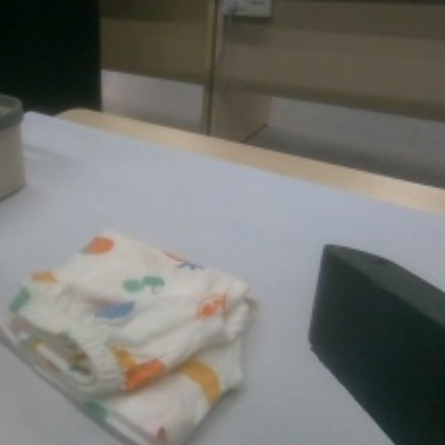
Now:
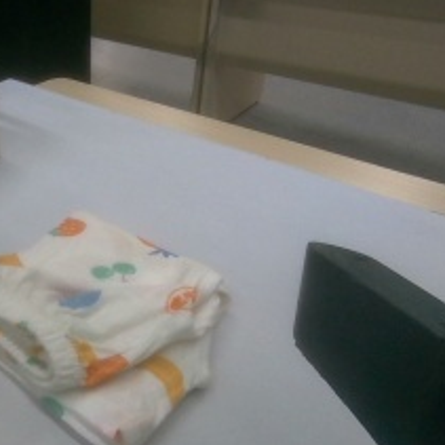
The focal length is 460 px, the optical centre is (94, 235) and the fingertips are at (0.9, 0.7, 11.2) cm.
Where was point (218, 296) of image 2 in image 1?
[246, 303]
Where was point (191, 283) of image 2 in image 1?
[219, 292]
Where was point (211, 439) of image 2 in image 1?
[249, 437]
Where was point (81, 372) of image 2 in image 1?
[121, 376]
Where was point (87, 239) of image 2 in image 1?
[116, 255]
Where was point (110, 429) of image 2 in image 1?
[153, 428]
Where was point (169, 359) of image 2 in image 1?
[204, 363]
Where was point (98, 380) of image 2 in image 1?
[138, 384]
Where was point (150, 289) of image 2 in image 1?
[181, 299]
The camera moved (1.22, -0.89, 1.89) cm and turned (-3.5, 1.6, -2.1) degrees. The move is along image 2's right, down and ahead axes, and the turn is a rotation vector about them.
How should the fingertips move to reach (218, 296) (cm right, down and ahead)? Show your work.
In image 1: (246, 303)
Lens distortion: small
Corrected for the turn = (246, 303) rotated by (3.5, -1.6, 2.1) degrees = (229, 279)
Parallax in y = 279 − 296 = -17 px
Pixels from centre = 279 − 235 = 44 px
Depth = (focal length × move down − pixels from centre × move ahead) ÷ parallax = (460 × (-0.89) − 44 × 1.89) ÷ (-17) = (-409.4 − 83.16) ÷ (-17) = -492.56 ÷ (-17) = 29.0 cm
Right of the camera = (x − centre x) × depth ÷ focal length = (218 − 94) × 29.0 ÷ 460 = 7.8 cm
Down from the camera = (y − centre y) × depth ÷ focal length = (296 − 235) × 29.0 ÷ 460 = 3.8 cm
From the fingertips = (right, down, depth) − fingertips = (7.8, 3.8, 29.0) − (0.9, 0.7, 11.2) = (6.9, 3.1, 17.8) cm
Between the fingers? no
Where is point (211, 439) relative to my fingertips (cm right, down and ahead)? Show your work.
In image 1: (249, 437)
Lens distortion: small
Corrected for the turn = (249, 437) rotated by (3.5, -1.6, 2.1) degrees = (224, 408)
Parallax in y = 408 − 439 = -31 px
Pixels from centre = 408 − 235 = 173 px
Depth = (focal length × move down − pixels from centre × move ahead) ÷ parallax = (460 × (-0.89) − 173 × 1.89) ÷ (-31) = (-409.4 − 326.97) ÷ (-31) = -736.37 ÷ (-31) = 23.8 cm
Right of the camera = (x − centre x) × depth ÷ focal length = (211 − 94) × 23.8 ÷ 460 = 6.1 cm
Down from the camera = (y − centre y) × depth ÷ focal length = (439 − 235) × 23.8 ÷ 460 = 10.6 cm
From the fingertips = (right, down, depth) − fingertips = (6.1, 10.6, 23.8) − (0.9, 0.7, 11.2) = (5.2, 9.9, 12.6) cm
Between the fingers? no
